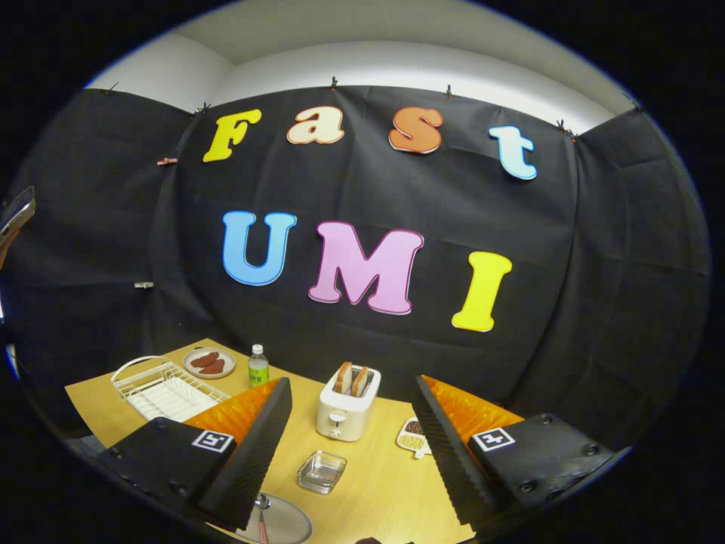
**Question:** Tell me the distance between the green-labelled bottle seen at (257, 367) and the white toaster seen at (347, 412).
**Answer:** 28.1 centimeters

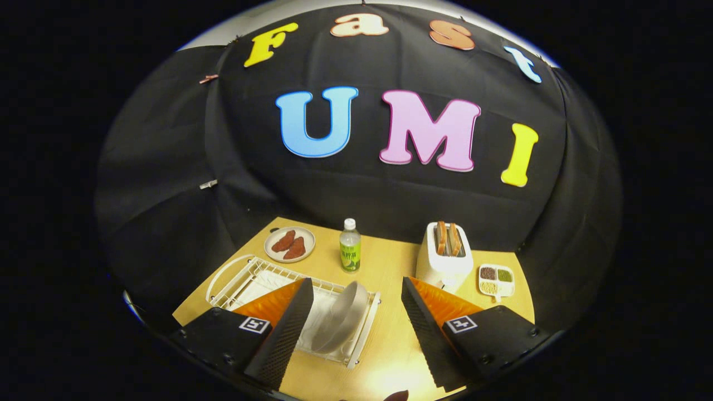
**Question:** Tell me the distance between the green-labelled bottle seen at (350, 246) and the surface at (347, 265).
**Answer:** 8.9 centimeters

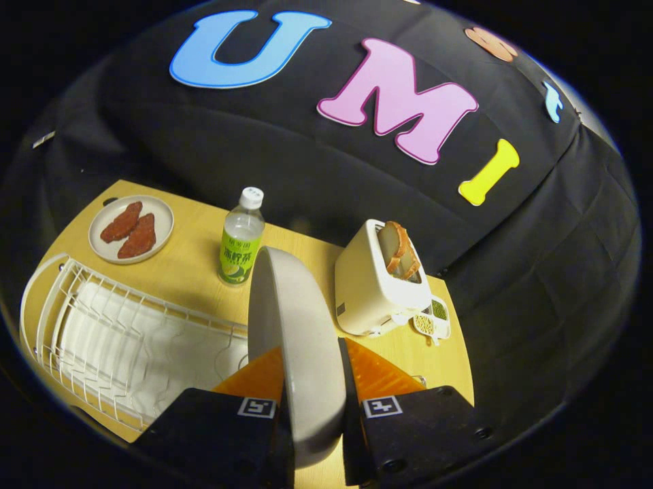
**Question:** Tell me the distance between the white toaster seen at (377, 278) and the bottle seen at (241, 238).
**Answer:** 20.5 centimeters

